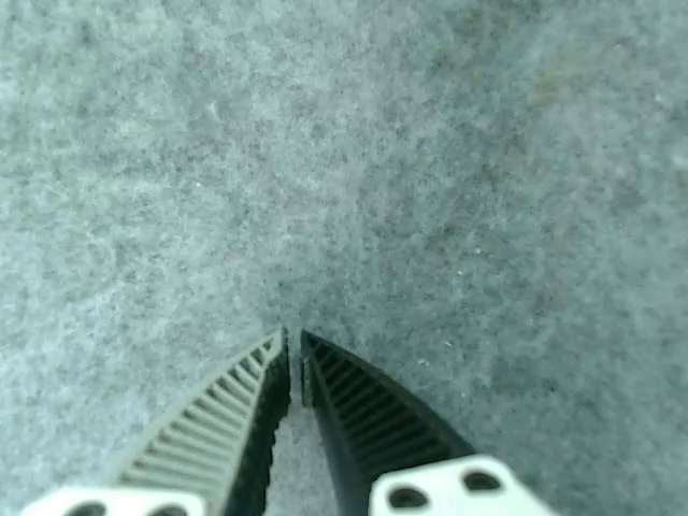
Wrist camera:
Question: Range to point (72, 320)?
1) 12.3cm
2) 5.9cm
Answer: 1

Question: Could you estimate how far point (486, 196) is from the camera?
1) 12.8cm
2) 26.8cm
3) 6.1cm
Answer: 1

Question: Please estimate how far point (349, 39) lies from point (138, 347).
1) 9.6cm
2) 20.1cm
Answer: 1

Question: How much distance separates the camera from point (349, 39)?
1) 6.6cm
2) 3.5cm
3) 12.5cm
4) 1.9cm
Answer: 3

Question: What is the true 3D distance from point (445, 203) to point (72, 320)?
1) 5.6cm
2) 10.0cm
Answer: 2

